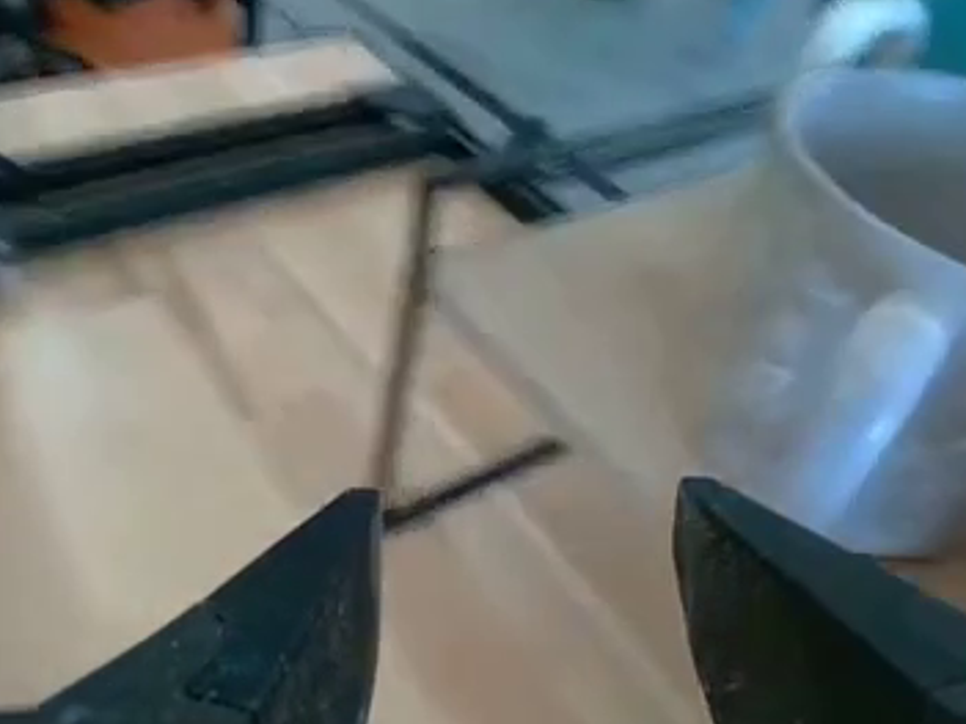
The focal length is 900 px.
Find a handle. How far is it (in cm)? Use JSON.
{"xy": [895, 345], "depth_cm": 18.0}
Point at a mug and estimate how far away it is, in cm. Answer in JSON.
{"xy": [926, 254], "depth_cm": 16.7}
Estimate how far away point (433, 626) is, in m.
0.369
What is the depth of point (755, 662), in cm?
8.3
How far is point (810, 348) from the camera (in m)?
0.206
